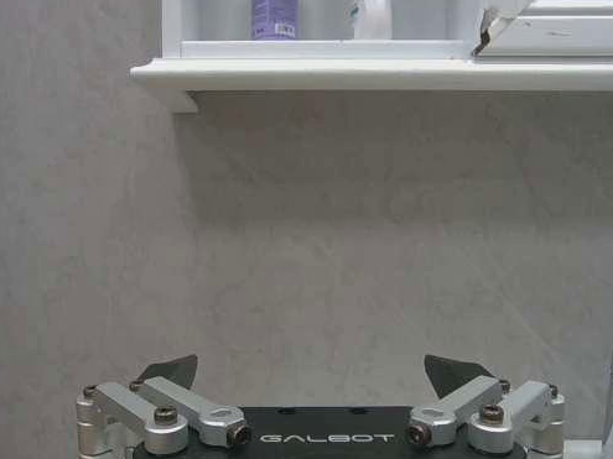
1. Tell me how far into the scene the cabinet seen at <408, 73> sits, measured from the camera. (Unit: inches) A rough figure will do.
17 in
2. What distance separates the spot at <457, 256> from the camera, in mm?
545 mm
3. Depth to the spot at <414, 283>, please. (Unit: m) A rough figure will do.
0.55 m
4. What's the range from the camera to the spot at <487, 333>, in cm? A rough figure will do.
55 cm
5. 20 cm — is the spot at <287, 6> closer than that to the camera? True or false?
False
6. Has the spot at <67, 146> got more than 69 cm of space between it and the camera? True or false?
False
